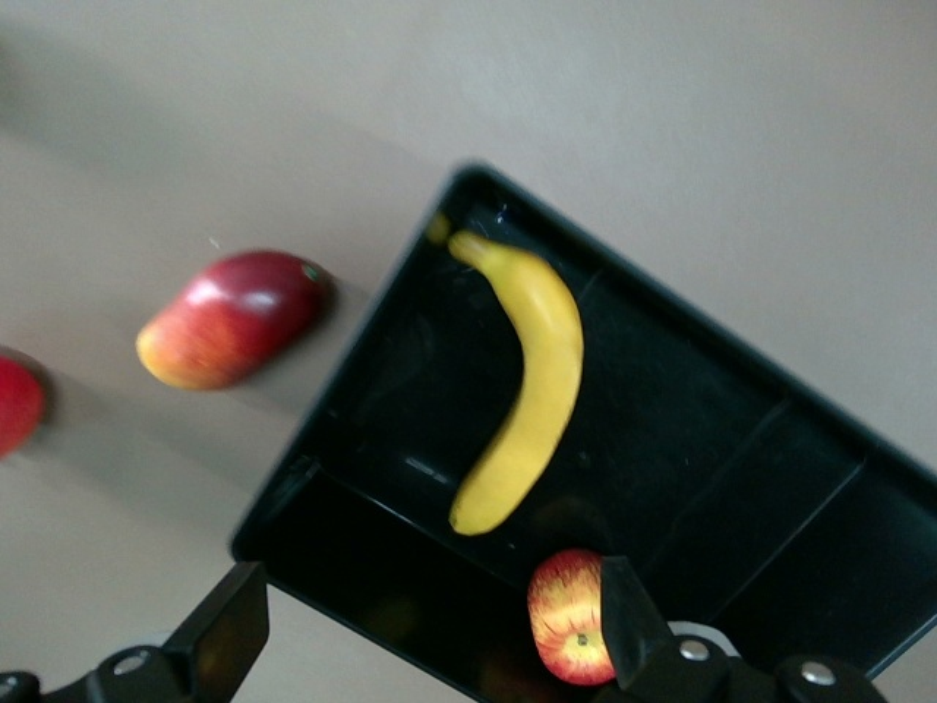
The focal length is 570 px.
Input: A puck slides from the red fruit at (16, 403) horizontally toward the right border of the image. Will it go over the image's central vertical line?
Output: Yes.
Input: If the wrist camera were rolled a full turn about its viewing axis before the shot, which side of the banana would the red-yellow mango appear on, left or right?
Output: Left.
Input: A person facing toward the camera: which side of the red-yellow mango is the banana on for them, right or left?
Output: Left.
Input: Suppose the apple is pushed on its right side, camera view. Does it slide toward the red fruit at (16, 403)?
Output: Yes.
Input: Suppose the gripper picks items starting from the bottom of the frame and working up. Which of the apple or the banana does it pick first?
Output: The apple.
